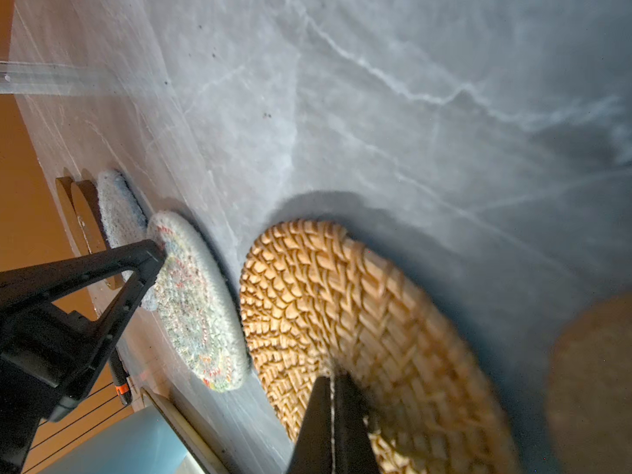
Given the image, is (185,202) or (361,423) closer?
(361,423)

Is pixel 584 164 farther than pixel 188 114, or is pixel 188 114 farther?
pixel 188 114

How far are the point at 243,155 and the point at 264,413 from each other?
130 millimetres

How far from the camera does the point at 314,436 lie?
7.0 cm

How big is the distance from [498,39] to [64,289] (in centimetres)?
19.7

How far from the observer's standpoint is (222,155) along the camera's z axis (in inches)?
4.57

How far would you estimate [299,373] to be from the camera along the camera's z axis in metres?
0.11

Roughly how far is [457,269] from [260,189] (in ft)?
0.23

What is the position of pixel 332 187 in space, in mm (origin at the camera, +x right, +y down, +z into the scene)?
(5, -13, 81)

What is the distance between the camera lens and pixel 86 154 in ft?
0.92

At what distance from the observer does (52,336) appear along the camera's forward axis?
16.2 cm

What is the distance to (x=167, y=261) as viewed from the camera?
17.7cm

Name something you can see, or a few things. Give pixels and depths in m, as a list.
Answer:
- cream woven coaster (196,324): 0.170 m
- tan rattan coaster (337,296): 0.083 m

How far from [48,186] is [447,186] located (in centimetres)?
72.8

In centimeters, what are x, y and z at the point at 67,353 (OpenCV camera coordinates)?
(-12.7, 5.5, 16.2)

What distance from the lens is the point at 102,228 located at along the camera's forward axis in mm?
280

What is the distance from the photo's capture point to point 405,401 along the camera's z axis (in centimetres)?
7.3
